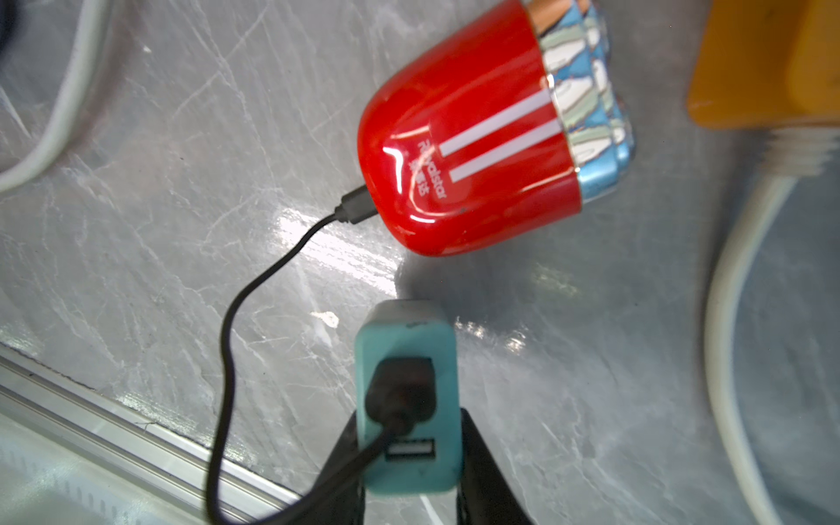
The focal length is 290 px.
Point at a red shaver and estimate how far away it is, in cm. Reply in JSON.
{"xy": [467, 135], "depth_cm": 7.5}
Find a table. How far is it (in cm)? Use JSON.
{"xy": [136, 181], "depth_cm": 14.0}
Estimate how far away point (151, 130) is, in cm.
13.0
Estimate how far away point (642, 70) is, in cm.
9.1
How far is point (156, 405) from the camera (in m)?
0.19
